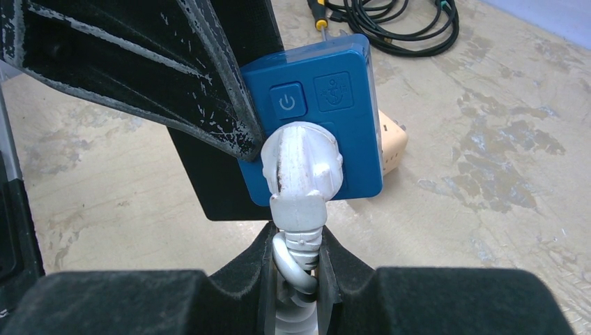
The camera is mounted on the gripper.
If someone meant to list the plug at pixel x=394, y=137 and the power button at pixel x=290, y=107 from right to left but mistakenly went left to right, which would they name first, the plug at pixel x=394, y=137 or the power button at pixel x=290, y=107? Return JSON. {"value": "the power button"}
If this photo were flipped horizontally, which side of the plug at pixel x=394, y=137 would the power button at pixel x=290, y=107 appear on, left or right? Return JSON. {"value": "right"}
